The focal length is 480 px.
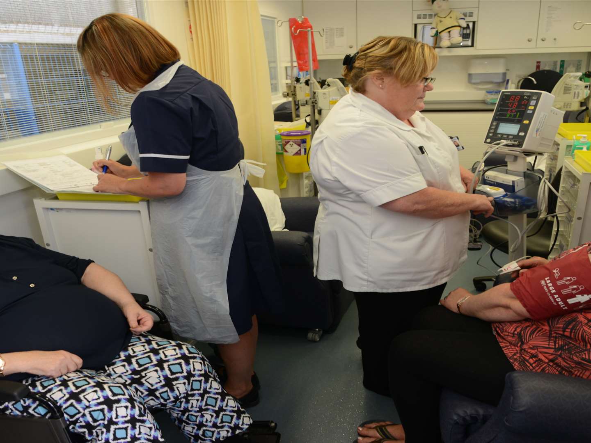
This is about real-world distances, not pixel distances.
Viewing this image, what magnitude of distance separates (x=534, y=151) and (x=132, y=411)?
1.77 m

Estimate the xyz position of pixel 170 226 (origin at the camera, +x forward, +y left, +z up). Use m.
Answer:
(1.66, 0.43, -0.02)

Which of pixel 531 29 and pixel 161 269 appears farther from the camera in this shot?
pixel 531 29

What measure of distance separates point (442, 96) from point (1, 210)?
5018 mm

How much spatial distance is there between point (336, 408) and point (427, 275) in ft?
2.34

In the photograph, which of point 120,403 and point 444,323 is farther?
point 444,323

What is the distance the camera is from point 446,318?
1598 millimetres

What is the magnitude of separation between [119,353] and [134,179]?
0.57 metres

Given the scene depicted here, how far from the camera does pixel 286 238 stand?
82.0 inches

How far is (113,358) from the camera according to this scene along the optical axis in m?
1.51

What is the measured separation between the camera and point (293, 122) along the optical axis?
3606 mm

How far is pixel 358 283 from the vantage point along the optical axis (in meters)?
1.60

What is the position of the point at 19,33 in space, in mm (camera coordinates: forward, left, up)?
(2173, 1244, 849)

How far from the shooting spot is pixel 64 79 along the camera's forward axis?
242 centimetres

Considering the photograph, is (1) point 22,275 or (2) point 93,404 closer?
(2) point 93,404

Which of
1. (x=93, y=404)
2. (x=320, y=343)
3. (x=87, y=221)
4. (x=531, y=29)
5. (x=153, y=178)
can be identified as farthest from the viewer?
(x=531, y=29)

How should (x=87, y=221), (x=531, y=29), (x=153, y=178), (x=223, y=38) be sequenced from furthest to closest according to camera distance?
1. (x=531, y=29)
2. (x=223, y=38)
3. (x=87, y=221)
4. (x=153, y=178)

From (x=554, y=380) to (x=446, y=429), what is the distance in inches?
13.8

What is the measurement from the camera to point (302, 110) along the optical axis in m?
3.93

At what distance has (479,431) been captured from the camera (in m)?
1.24

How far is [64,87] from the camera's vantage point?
2422 millimetres

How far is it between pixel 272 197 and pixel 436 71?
12.9ft

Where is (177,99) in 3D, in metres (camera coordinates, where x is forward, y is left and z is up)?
(1.44, 0.35, 0.37)
